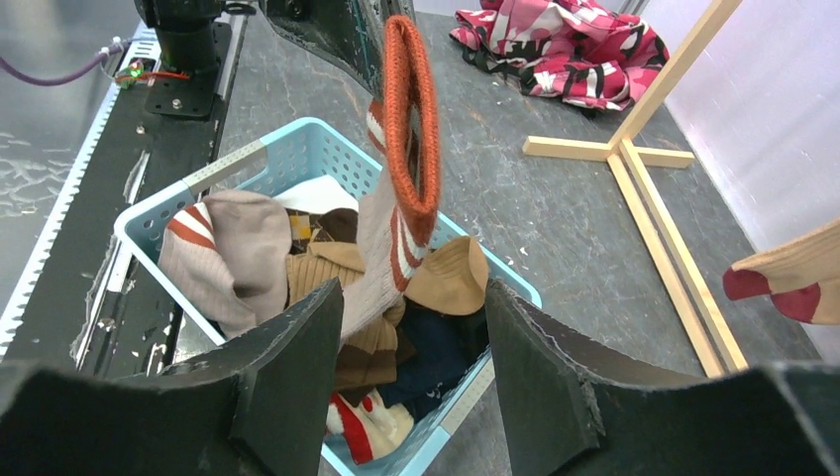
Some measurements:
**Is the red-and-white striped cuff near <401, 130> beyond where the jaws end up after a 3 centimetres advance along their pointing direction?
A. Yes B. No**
B.

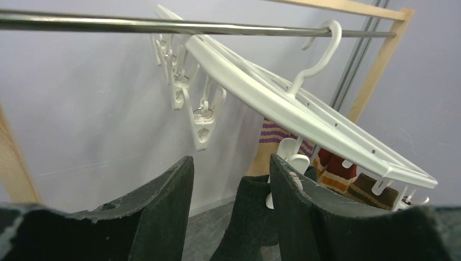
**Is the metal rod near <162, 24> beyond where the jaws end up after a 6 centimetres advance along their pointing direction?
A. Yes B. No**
A.

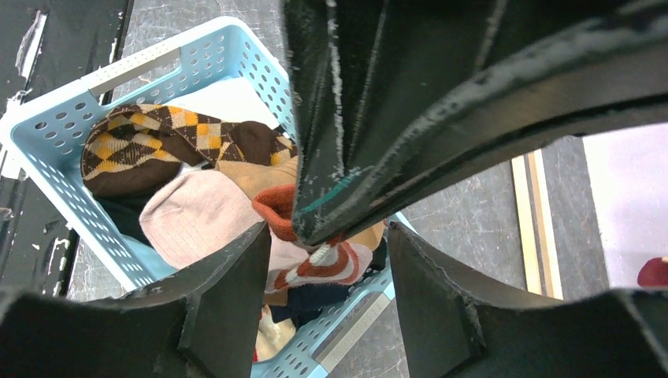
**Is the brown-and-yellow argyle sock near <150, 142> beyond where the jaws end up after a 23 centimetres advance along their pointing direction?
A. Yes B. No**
B.

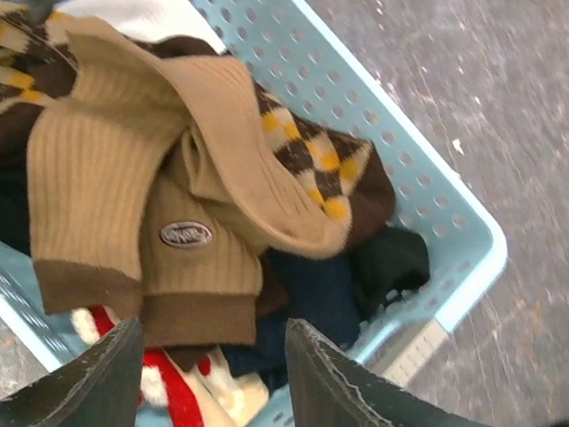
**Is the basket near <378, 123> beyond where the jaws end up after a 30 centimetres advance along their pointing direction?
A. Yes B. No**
B.

